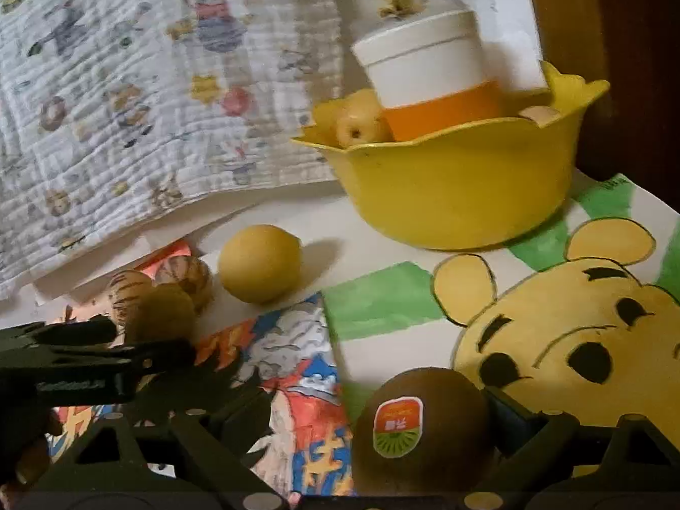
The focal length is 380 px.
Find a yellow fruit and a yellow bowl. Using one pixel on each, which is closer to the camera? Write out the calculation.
Yellow fruit: at (261, 259), depth ≈ 24.8 cm
Yellow bowl: at (479, 183), depth ≈ 18.9 cm
Depths: 18.9 < 24.8
Closer to the camera: yellow bowl
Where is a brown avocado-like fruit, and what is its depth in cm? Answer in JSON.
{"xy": [446, 454], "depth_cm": 9.6}
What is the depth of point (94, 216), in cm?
29.1
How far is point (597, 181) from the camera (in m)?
0.251
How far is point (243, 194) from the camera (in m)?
0.343
